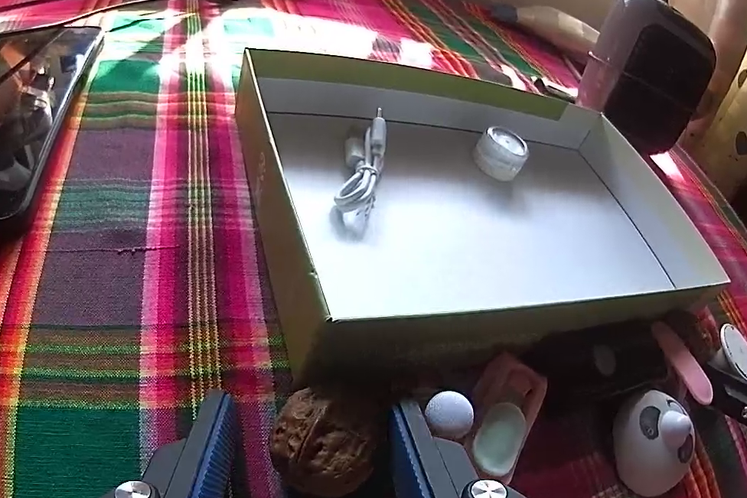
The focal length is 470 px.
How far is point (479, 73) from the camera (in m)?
0.328
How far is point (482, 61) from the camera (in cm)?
35.6
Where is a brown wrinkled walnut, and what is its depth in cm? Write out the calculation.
Position in the image: (327, 437)
Endpoints: (275, 424), (374, 457)
Apparent size = √((374 − 275)² + (457 − 424)²) = 104 px
Actual size ≈ 2.5 cm
Distance = focal length × actual size / apparent size = 470 × 2.5 / 104 = 11.3 cm
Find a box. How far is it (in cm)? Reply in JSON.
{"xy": [463, 264], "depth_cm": 18.3}
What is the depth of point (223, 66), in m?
0.243
